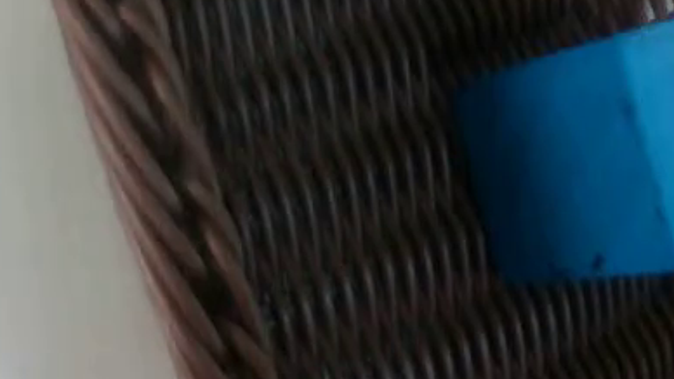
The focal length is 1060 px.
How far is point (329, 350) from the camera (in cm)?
24.5
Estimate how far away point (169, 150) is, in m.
0.171
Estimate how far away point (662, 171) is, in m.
0.220
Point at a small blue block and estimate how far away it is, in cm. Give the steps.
Pixel: (624, 153)
Endpoints: (602, 40), (665, 271)
Apparent span = sqrt((665 - 602)**2 + (271 - 40)**2) = 239 px
Real span ~ 4.9 cm
Depth = focal length * real span / apparent span = 1060 * 4.9 / 239 = 21.7 cm
